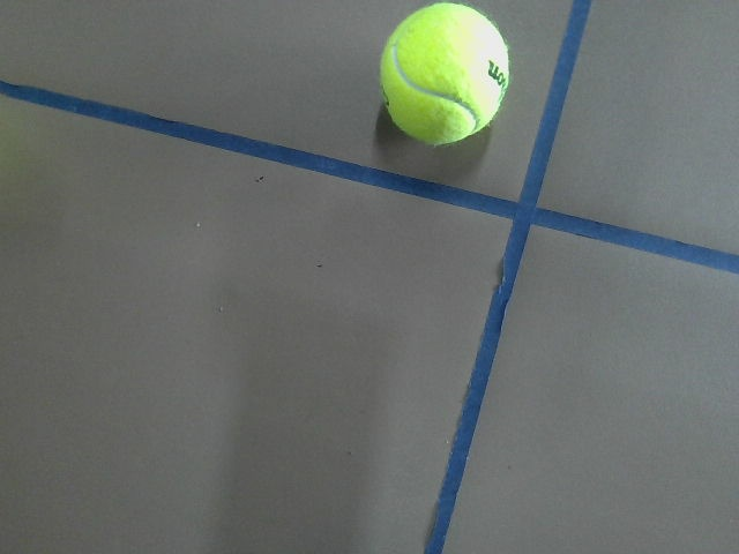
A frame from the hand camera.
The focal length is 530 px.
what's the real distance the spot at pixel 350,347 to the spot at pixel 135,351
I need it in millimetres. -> approx. 137mm
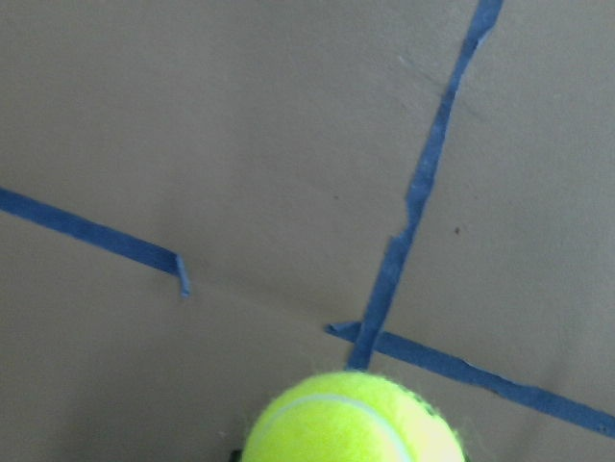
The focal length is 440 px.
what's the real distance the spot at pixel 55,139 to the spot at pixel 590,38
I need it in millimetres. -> approx. 243mm
